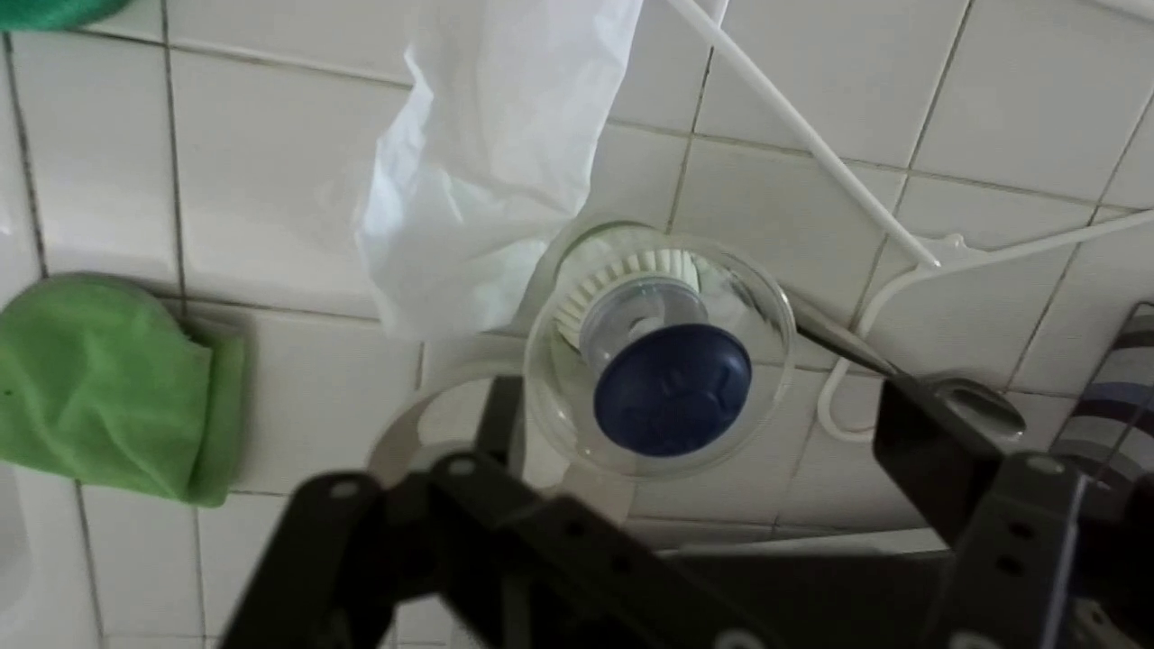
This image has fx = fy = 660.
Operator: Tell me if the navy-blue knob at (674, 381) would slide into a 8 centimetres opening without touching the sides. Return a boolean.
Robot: true
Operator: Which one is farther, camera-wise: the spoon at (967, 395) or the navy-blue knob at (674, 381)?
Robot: the spoon
